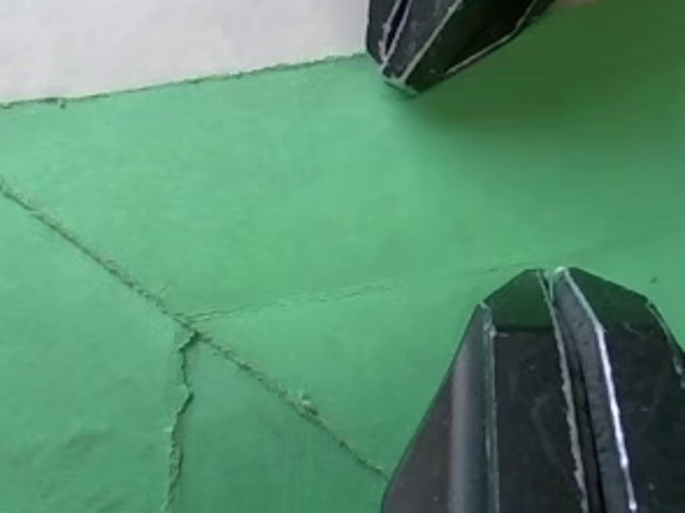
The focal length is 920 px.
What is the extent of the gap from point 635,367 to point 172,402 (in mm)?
49

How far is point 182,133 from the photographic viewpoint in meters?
0.117

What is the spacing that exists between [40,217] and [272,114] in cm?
3.0

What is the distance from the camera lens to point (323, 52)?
12.1 cm

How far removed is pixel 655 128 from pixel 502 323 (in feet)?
0.154

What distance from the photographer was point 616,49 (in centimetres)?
11.5

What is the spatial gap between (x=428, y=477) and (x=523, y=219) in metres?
0.045

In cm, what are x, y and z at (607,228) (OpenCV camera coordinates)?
(3.1, -0.3, 10.3)

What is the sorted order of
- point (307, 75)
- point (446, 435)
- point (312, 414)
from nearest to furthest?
point (446, 435) → point (312, 414) → point (307, 75)

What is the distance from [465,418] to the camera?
0.069 metres

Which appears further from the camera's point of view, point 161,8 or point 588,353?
point 161,8

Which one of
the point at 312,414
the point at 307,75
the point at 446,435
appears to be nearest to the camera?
the point at 446,435

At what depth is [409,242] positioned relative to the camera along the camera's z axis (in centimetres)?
10.5

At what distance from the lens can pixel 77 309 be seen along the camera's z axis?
0.346ft

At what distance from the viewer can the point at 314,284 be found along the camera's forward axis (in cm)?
10.3

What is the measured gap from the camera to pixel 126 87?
0.123 metres

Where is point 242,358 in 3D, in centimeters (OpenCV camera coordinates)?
(-1.0, 1.1, 9.9)

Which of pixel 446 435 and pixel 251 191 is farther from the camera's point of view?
pixel 251 191

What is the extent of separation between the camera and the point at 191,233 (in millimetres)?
109

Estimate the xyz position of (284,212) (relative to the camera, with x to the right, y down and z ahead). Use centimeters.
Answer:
(-0.6, -0.5, 10.9)

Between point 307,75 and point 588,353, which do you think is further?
point 307,75
